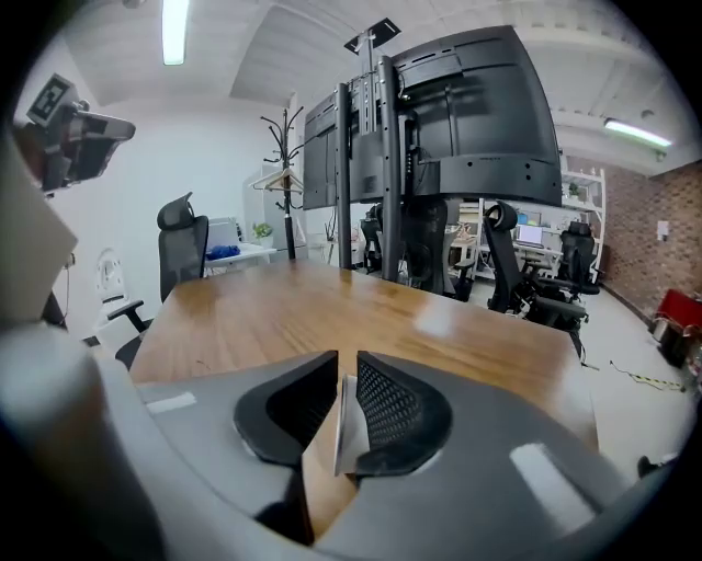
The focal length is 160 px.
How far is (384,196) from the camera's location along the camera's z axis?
0.430 metres

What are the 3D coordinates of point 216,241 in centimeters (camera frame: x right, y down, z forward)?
(-85.6, -21.1, 87.7)

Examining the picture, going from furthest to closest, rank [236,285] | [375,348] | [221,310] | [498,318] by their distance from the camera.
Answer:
1. [236,285]
2. [221,310]
3. [498,318]
4. [375,348]

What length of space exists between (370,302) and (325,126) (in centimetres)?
76.7

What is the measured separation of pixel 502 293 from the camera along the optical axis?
66.4 centimetres

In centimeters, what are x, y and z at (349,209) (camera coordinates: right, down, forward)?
(-0.4, -23.1, 56.4)

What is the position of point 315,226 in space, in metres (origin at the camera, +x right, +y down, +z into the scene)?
(-0.478, -0.658, 2.171)

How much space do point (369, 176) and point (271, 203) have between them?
3.850 ft

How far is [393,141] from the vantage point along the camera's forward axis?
0.370m

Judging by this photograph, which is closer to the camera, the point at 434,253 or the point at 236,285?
the point at 236,285

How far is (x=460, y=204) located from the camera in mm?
2226

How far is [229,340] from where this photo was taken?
0.717 ft

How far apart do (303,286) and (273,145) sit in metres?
2.353

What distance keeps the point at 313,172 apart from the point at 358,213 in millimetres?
1873

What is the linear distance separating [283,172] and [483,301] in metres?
2.397

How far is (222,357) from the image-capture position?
0.181 m

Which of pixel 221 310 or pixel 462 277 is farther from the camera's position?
pixel 462 277

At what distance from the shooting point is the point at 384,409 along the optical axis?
0.240ft

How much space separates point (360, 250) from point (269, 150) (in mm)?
2163

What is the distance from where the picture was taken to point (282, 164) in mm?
914

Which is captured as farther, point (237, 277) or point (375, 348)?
point (237, 277)

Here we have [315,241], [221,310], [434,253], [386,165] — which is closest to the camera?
[221,310]

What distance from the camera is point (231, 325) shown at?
10.05 inches
